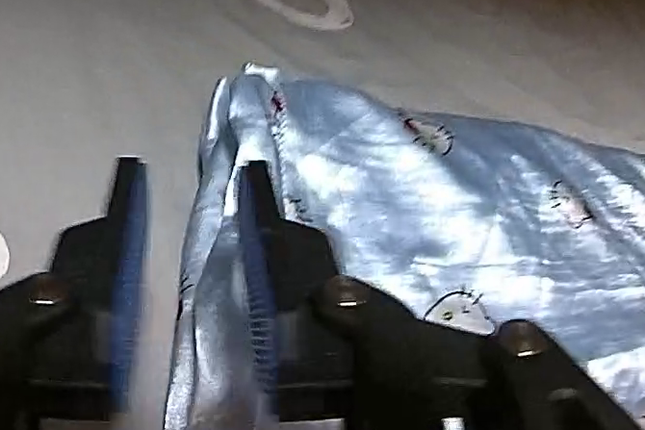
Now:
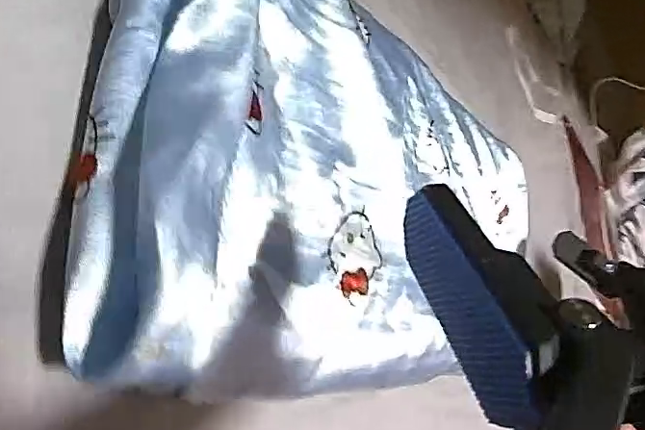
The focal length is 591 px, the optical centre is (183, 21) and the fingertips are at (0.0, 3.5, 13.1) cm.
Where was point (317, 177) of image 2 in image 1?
[391, 275]
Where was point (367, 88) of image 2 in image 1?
[443, 186]
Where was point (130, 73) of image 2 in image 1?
[201, 240]
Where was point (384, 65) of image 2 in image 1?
[470, 158]
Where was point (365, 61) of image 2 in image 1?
[435, 163]
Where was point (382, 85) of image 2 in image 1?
[465, 176]
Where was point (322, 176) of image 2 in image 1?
[397, 273]
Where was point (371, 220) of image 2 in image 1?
[476, 295]
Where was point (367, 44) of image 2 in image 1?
[443, 148]
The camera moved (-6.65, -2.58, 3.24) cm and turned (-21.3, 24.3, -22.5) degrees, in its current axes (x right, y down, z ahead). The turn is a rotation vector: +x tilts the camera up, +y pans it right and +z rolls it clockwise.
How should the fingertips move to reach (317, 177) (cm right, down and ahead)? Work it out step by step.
Same point in image 1: (391, 275)
Lens distortion: large, but it has little effect on this depth
With the camera's turn undone = (391, 275) rotated by (21.3, -24.3, 22.5) degrees = (70, 46)
Disparity in x = 70 - 317 = -247 px
Pixels from centre = 70 - 183 = -113 px
Depth = (focal length · move right - pixels from centre · move ahead) / disparity = (591 · (-6.65) - (-113) · 3.24) / (-247) = (-3930.15 - (-366.12)) / (-247) = -3564.03 / (-247) = 14.4 cm
Right of the camera ≈ 3.4 cm
Down from the camera ≈ 4.0 cm
Offset = (right, down, depth) - fingertips = (3.4, 4.0, 14.4) - (0.0, 3.5, 13.1) = (3.4, 0.5, 1.3) cm
Would closing now pinch that exact spot? maybe
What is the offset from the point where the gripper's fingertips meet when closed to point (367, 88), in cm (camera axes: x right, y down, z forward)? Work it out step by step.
Same point in image 1: (443, 186)
Lens distortion: large, but it has little effect on this depth
With the camera's turn undone = (443, 186) rotated by (21.3, -24.3, 22.5) degrees = (144, -9)
Disparity in x = 144 - 367 = -223 px
Pixels from centre = 144 - 183 = -39 px
Depth = (focal length · move right - pixels from centre · move ahead) / disparity = (591 · (-6.65) - (-39) · 3.24) / (-223) = (-3930.15 - (-126.36)) / (-223) = -3803.79 / (-223) = 17.1 cm
Right of the camera ≈ 5.5 cm
Down from the camera ≈ 2.0 cm
Offset = (right, down, depth) - fingertips = (5.5, 2.0, 17.1) - (0.0, 3.5, 13.1) = (5.5, -1.5, 4.0) cm
Would closing now pinch that exact spot? no
